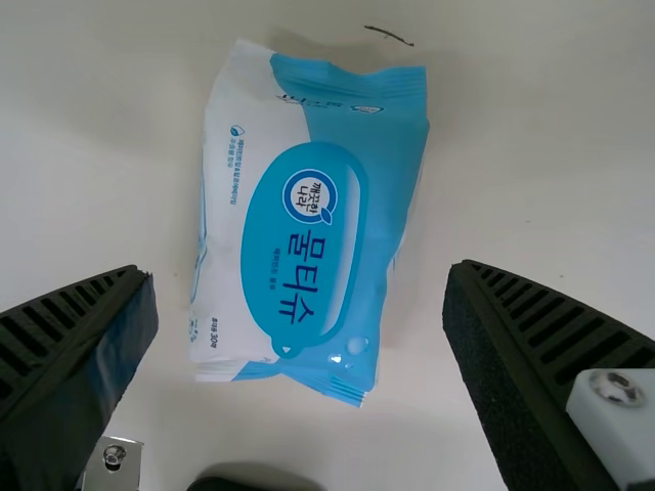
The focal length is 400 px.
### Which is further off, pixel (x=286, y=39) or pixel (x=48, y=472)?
pixel (x=286, y=39)

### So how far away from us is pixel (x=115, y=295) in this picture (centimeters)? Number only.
9.9

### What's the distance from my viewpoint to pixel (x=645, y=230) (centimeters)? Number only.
19.7

